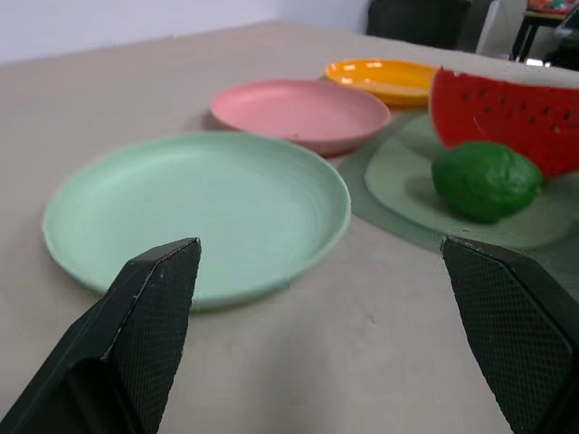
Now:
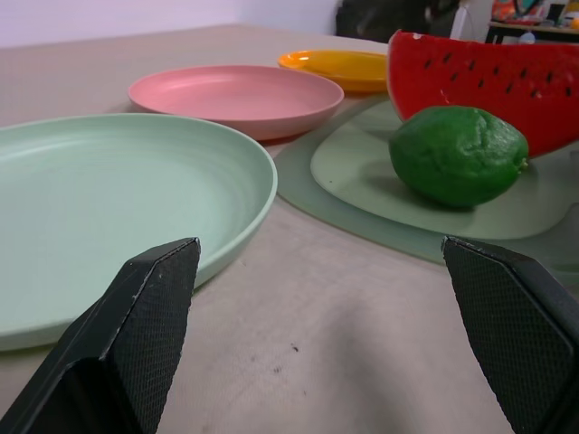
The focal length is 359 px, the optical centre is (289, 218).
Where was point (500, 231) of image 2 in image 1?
[517, 241]
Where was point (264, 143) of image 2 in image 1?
[327, 158]
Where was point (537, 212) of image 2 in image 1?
[548, 226]
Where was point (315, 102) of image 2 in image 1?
[363, 118]
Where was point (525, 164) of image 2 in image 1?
[538, 190]
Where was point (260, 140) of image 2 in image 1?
[324, 156]
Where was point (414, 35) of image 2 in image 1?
[455, 73]
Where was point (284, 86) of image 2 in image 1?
[334, 100]
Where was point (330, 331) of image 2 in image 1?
[394, 307]
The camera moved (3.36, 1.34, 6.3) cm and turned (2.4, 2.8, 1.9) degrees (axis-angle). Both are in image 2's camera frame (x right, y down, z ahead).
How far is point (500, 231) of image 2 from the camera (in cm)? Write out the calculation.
Match in image 1: (517, 241)
Lens distortion: small
Corrected for the turn = (517, 241) rotated by (-2.4, -2.8, -1.9) degrees = (495, 248)
Disparity in y = 248 - 231 = 17 px
Pixels from centre = 248 - 218 = 30 px
Depth = (focal length × move down - pixels from centre × move ahead) / disparity = (359 × 1.34 - 30 × 6.3) / 17 = (481.06 - 189) / 17 = 292.06 / 17 = 17.2 cm
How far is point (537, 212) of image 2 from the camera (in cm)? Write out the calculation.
Match in image 1: (548, 226)
Lens distortion: small
Corrected for the turn = (548, 226) rotated by (-2.4, -2.8, -1.9) degrees = (523, 233)
Disparity in y = 233 - 212 = 21 px
Pixels from centre = 233 - 218 = 15 px
Depth = (focal length × move down - pixels from centre × move ahead) / disparity = (359 × 1.34 - 15 × 6.3) / 21 = (481.06 - 94.5) / 21 = 386.56 / 21 = 18.4 cm
